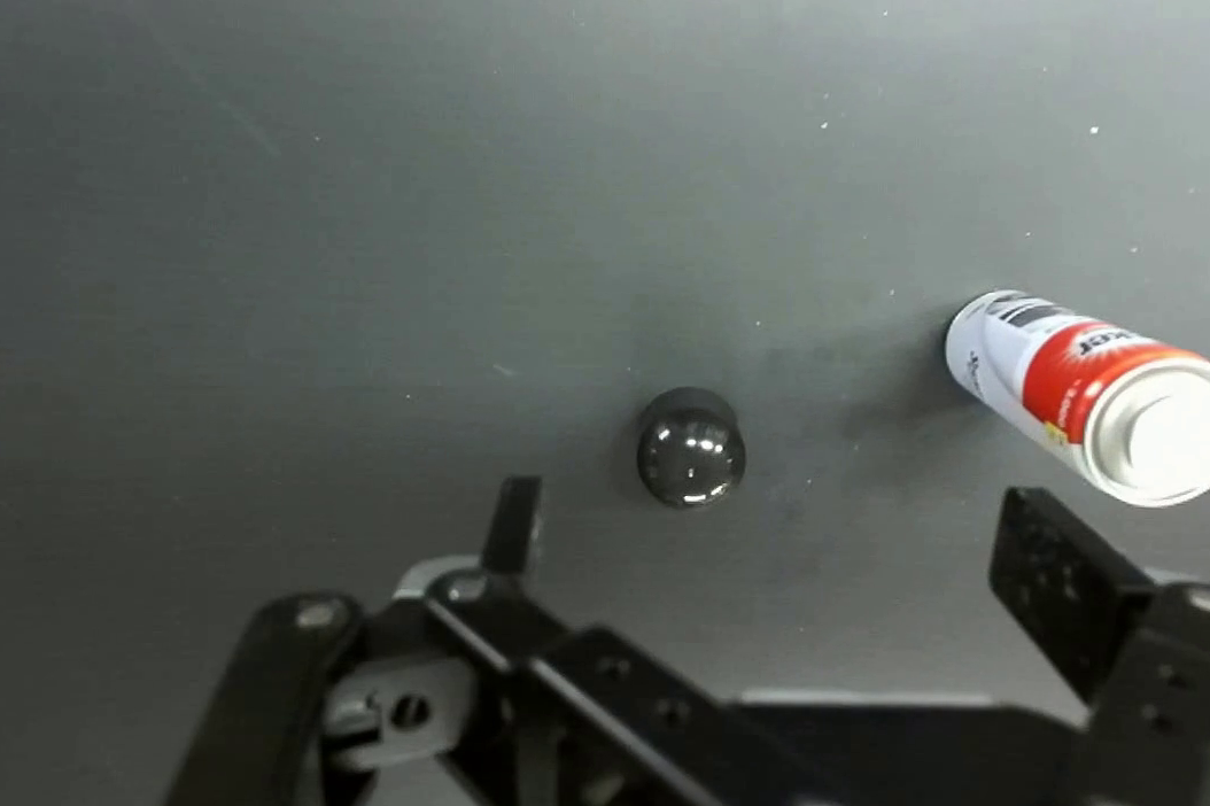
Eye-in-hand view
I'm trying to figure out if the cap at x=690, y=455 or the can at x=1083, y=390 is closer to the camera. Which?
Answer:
The can.
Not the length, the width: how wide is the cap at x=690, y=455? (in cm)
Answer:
5 cm.
